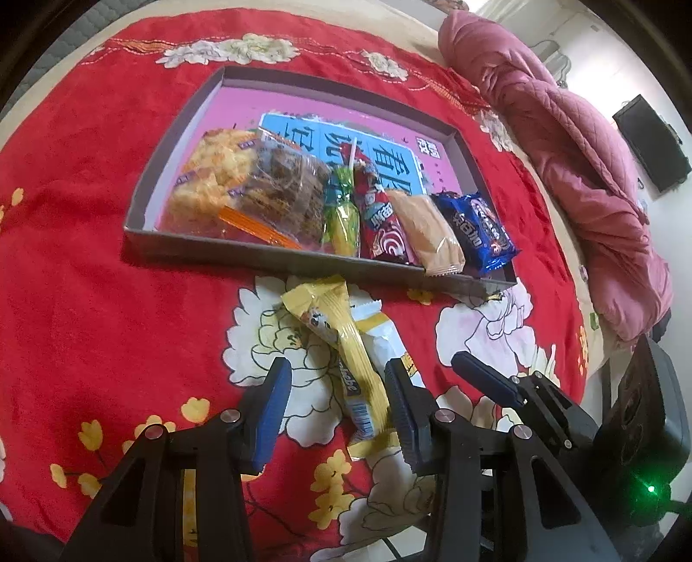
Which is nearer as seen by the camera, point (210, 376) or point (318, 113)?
point (210, 376)

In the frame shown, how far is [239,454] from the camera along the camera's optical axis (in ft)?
0.212

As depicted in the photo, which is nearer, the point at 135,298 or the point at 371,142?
the point at 135,298

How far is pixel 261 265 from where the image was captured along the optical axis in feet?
0.503

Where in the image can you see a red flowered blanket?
[108, 260]

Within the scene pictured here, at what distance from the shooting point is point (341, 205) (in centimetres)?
17.6

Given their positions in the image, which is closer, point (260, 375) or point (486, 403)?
point (260, 375)

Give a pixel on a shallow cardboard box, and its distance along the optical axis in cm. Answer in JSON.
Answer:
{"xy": [268, 255], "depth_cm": 14.1}

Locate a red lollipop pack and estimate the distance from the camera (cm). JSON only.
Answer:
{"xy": [381, 221], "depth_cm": 17.7}

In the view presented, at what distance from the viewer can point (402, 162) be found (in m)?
0.247

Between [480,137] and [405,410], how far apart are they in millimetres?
484

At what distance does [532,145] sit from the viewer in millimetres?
488

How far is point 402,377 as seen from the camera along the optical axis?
10.2 cm

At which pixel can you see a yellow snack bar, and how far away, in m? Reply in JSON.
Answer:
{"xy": [346, 346], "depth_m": 0.139}

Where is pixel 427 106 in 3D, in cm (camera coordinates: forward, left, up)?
(32.8, -13.6, 29.9)

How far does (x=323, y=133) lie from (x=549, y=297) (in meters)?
0.339

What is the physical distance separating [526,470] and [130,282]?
0.655 ft

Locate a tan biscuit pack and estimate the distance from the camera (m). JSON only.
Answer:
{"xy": [428, 234], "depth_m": 0.170}

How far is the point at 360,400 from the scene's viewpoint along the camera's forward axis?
13.6 centimetres

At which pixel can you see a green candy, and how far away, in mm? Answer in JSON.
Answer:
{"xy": [342, 216], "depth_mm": 173}

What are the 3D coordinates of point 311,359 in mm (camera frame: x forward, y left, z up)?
(155, 18, -38)

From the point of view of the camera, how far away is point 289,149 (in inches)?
6.09

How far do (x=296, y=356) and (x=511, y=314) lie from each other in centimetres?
21.8
